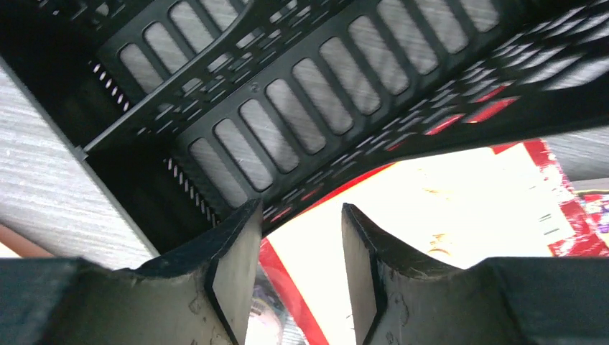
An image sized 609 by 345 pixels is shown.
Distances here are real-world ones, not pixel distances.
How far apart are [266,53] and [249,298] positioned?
0.465 feet

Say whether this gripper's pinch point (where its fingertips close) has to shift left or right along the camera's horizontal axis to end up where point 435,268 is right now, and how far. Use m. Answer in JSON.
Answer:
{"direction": "right", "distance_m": 0.033}

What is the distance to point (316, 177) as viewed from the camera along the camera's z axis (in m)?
0.210

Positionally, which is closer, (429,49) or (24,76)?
(24,76)

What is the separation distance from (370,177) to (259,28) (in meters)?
0.110

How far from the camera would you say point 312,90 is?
222 mm

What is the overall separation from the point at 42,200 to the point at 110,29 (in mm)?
144

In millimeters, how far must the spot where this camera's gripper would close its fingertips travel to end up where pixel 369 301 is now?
69

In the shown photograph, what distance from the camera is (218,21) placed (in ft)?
0.712

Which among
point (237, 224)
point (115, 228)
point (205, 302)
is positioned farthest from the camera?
point (115, 228)

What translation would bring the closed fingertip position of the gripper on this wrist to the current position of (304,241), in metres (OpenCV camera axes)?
(0.002, 0.031, 0.067)

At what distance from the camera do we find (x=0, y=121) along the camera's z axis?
235 mm

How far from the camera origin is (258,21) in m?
0.145

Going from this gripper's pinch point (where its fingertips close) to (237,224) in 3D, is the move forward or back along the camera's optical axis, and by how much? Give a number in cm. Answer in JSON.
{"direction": "back", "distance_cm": 3.9}

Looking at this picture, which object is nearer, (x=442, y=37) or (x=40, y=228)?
(x=442, y=37)

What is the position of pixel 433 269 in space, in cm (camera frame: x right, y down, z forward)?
(2.9, 2.2, 7.0)

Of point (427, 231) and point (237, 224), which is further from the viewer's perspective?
point (427, 231)

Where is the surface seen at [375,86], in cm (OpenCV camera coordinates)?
(4.9, -6.2, 22.0)

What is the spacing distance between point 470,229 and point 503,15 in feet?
0.484

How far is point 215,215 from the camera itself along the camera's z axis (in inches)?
9.30

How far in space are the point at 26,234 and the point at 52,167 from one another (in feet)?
0.205

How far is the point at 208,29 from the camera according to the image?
0.713 ft

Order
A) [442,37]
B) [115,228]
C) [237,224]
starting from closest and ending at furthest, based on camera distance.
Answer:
[237,224]
[442,37]
[115,228]

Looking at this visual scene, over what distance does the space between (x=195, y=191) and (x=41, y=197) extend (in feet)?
0.419

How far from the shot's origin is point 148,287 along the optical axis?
0.045m

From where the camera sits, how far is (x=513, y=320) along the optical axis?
3.3 centimetres

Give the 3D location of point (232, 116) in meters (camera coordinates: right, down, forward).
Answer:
(-0.054, -0.041, 0.225)
